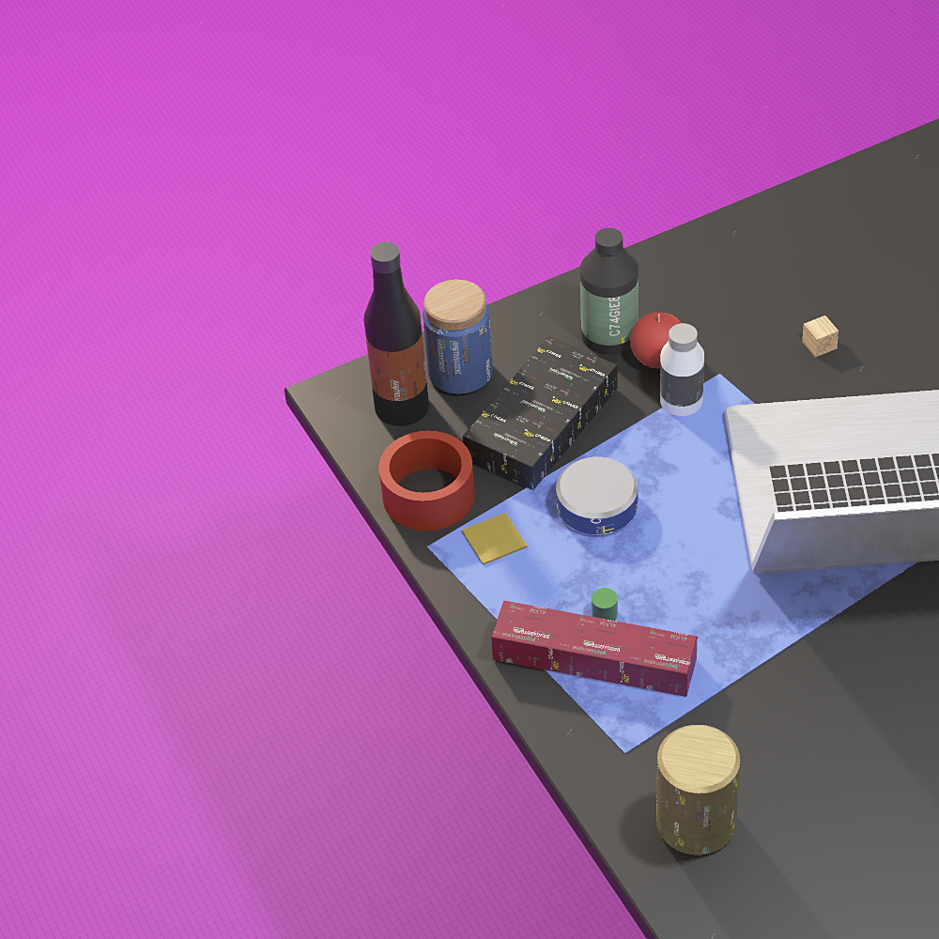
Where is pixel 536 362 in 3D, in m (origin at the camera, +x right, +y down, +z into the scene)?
(0.073, -0.116, 2.466)

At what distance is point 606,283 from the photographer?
8.025ft

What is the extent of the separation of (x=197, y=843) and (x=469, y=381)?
2.527ft

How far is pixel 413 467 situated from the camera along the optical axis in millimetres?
2418

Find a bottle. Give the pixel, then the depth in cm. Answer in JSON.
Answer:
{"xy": [394, 343], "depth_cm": 237.3}

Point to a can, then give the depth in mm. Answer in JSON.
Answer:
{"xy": [697, 789], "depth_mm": 2010}

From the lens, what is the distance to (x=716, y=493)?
237.9 cm

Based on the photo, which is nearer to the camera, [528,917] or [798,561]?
[798,561]

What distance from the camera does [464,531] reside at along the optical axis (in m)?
2.359

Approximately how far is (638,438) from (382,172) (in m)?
1.382

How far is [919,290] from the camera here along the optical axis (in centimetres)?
256.5

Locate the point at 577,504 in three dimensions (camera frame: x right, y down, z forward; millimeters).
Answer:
(111, 36, 2333)

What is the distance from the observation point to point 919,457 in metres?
2.379

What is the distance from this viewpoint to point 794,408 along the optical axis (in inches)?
95.93

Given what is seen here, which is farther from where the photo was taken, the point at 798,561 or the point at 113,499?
the point at 113,499

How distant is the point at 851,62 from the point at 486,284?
0.800 m

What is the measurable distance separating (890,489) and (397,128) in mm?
1637

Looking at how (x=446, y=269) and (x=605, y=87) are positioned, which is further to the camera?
(x=605, y=87)

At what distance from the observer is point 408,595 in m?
3.112
